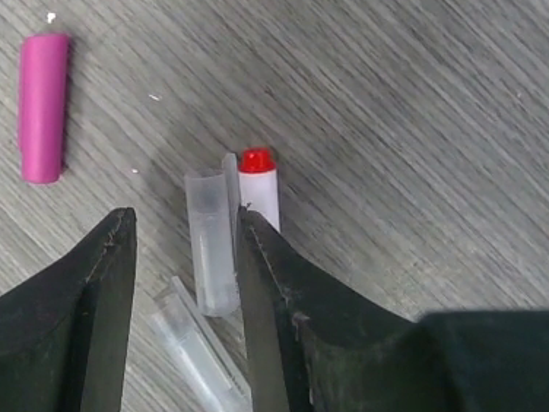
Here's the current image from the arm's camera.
Query: Is the magenta cap further left than the gripper is? Answer yes or no.
Result: Yes.
Query: In the direction the gripper is pointing, how far off is the magenta cap?
Result: Around 0.032 meters.
